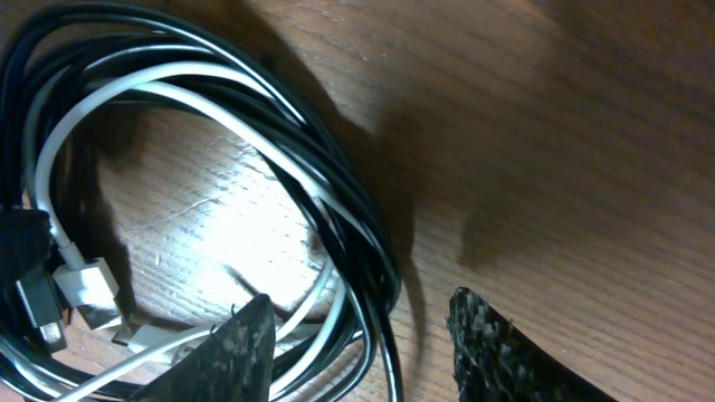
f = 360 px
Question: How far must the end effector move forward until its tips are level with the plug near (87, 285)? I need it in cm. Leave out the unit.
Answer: 2.1

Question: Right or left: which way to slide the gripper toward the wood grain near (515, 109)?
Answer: right

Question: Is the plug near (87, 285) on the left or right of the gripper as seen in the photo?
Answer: left

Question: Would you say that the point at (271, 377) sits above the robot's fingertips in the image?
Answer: no

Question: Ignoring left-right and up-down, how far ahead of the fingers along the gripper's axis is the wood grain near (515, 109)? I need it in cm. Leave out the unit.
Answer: 2.5

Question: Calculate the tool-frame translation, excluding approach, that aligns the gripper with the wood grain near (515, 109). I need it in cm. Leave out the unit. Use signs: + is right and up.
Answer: (4.3, 5.3)

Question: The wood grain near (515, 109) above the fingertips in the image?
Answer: yes

